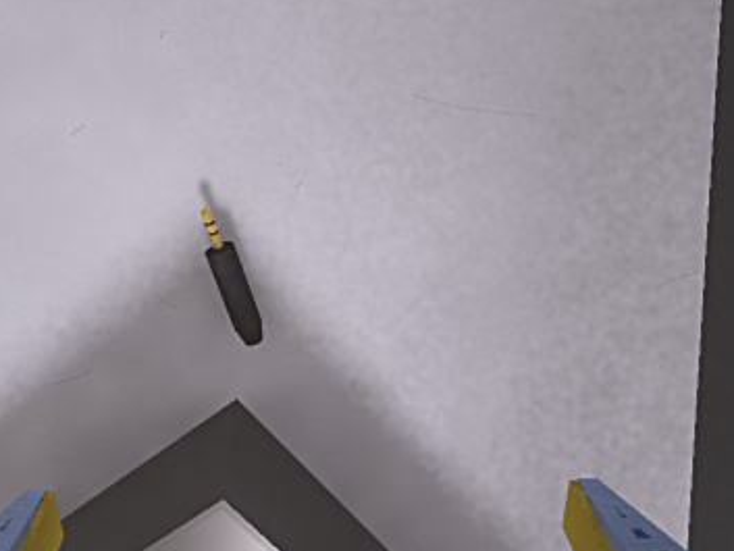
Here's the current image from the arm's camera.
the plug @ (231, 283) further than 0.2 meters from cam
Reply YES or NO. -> YES.
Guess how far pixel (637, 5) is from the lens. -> 0.243 meters.
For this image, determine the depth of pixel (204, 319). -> 0.274 meters.
